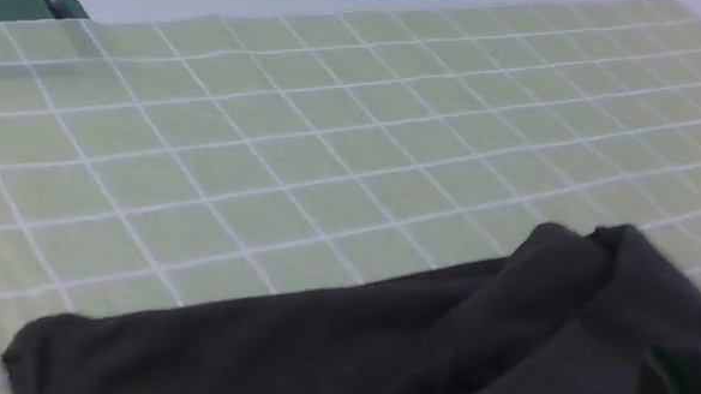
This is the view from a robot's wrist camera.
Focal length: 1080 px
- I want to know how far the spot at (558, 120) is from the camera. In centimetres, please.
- 70.0cm
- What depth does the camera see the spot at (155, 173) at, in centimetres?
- 53.6cm
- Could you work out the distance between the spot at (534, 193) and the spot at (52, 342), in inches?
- 12.2in
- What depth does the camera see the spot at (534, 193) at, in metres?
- 0.623m
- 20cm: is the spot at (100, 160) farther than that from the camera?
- Yes
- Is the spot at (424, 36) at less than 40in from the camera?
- Yes
